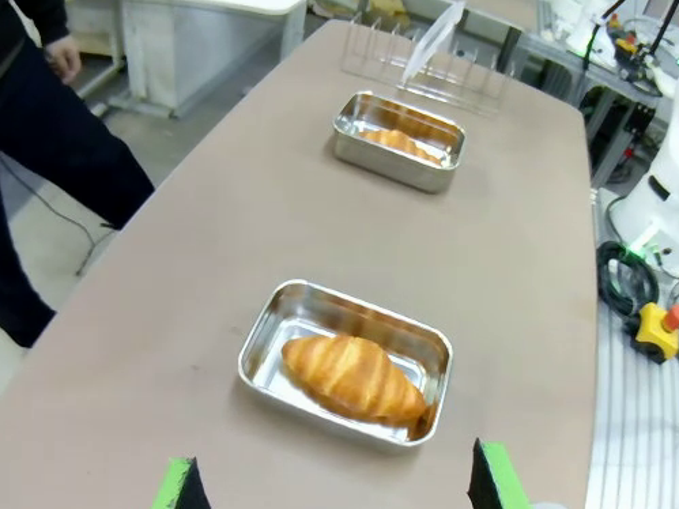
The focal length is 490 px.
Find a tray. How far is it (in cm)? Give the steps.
Location: (301, 309)
Edge pixels: (325, 425), (371, 303)
Apparent size = √((371 - 325)² + (425 - 303)²) = 130 px
True size ≈ 12.5 cm
Depth = focal length · true size / apparent size = 490 · 12.5 / 130 = 47.1 cm
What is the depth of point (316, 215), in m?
0.615
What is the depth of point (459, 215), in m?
0.657
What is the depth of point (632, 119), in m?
1.680
